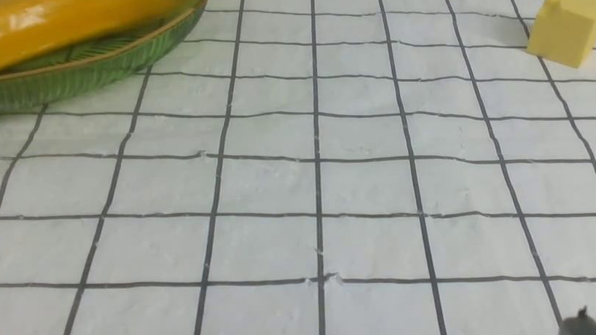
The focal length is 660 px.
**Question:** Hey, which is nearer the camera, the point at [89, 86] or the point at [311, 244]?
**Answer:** The point at [311, 244] is closer.

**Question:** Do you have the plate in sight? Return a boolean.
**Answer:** true

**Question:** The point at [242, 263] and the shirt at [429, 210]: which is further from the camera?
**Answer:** I can't tell, because I don't see any shirt.

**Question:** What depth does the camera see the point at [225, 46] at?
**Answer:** It's roughly 42.9 centimeters from the lens.

